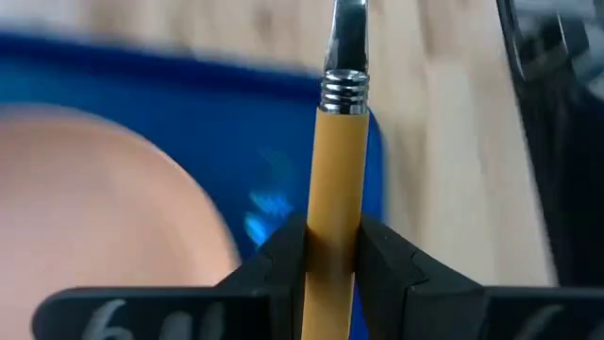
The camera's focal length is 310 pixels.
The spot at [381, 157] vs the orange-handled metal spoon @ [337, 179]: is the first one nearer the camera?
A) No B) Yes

A

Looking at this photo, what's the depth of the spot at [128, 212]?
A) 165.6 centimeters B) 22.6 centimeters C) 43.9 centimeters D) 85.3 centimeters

B

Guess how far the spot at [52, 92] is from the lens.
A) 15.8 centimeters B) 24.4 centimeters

B

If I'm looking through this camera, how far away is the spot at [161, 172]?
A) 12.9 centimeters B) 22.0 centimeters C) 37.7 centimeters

B

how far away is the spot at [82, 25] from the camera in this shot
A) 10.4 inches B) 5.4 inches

A

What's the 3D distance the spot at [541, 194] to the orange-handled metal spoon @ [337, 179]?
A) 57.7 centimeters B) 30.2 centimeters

B

